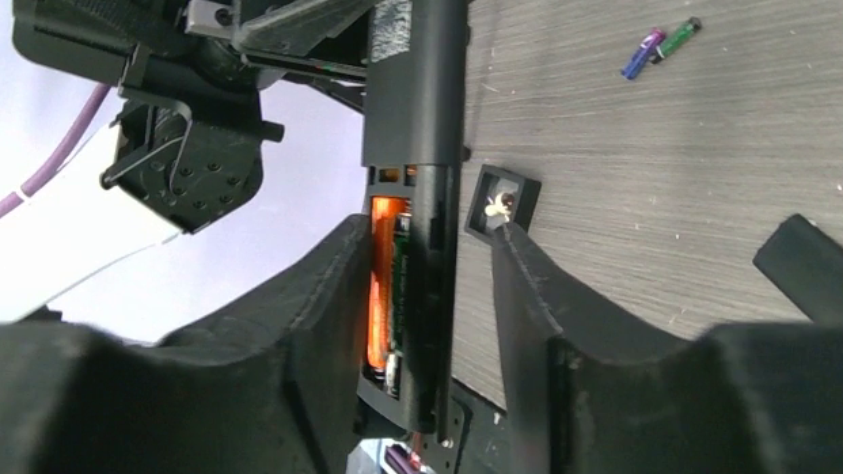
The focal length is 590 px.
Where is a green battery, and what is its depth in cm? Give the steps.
Location: (692, 26)
Endpoints: (652, 60), (698, 20)
Apparent size = sqrt((698 - 652)^2 + (60 - 20)^2) = 61 px
Physical size ≈ 4.2 cm
Distance = focal length * physical size / apparent size = 590 * 4.2 / 61 = 40.6 cm
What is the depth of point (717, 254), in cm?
37.3
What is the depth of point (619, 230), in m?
0.443
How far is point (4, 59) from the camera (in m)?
0.677
